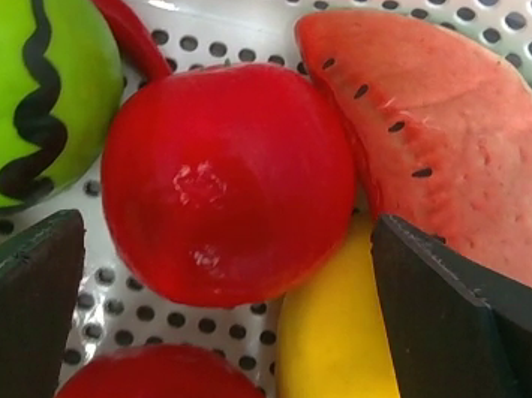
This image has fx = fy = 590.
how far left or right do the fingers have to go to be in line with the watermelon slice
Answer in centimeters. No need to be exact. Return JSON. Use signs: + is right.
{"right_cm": 7}
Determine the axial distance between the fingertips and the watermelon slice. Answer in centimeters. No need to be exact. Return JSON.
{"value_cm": 3}
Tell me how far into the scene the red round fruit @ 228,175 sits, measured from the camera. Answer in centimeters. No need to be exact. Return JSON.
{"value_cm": 16}
